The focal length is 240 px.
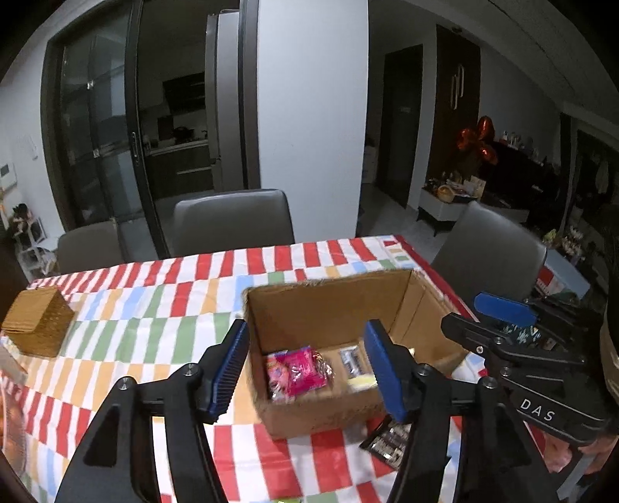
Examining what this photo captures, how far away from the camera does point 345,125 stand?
1141 millimetres

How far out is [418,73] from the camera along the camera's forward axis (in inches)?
71.10

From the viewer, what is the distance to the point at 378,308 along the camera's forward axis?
0.34 m

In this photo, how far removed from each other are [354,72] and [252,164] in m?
0.77

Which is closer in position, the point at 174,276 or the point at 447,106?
the point at 174,276

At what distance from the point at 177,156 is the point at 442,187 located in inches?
127.25

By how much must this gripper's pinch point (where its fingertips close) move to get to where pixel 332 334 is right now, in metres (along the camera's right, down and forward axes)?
(0.041, 0.074, 0.222)

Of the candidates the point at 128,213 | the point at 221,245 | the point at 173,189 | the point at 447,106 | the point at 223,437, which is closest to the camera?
the point at 223,437

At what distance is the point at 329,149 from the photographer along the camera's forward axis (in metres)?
1.21

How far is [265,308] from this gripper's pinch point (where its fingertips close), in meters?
0.17

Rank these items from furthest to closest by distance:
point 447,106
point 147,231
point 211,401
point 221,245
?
point 447,106
point 147,231
point 221,245
point 211,401

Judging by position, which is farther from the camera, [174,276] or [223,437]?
[174,276]

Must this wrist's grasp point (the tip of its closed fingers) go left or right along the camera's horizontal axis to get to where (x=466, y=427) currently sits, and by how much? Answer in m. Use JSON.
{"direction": "right", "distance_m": 0.059}

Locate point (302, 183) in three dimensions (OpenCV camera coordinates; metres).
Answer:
(-0.023, -0.456, 1.309)

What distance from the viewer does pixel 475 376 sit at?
0.995 ft

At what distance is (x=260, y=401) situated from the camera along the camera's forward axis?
163 millimetres

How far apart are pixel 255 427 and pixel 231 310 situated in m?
0.23

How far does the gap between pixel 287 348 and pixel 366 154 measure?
3.41 metres

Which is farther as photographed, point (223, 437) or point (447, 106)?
point (447, 106)

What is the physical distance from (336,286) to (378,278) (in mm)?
59

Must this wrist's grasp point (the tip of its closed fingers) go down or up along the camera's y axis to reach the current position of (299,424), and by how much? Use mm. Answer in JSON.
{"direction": "down", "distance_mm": 129}

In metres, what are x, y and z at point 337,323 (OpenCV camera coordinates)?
(0.046, 0.088, 0.338)

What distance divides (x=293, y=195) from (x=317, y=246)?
79.6cm

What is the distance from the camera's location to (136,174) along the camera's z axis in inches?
44.04

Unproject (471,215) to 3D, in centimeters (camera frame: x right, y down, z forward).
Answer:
(58.0, -16.8, 68.1)

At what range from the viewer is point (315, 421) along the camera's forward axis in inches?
7.98

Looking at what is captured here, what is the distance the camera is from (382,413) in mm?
253
